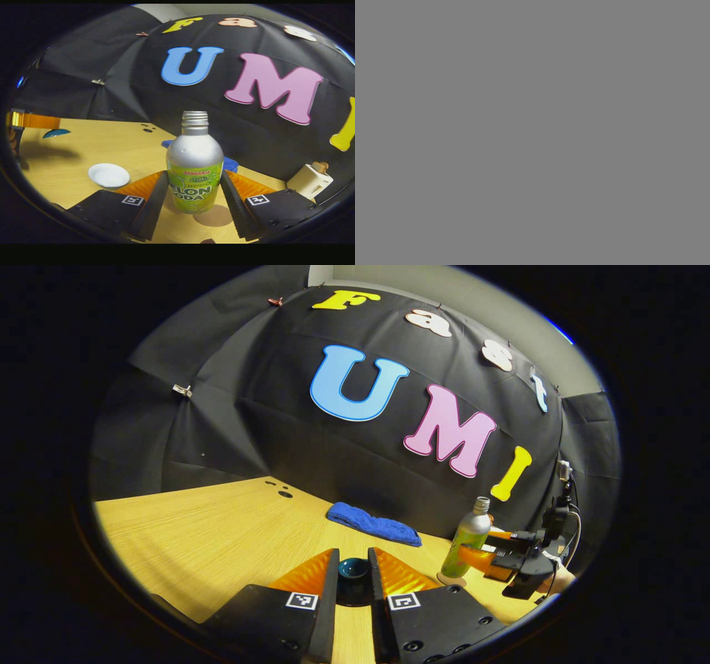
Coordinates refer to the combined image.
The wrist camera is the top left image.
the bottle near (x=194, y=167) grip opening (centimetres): 5.5
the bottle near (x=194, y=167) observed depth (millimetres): 104
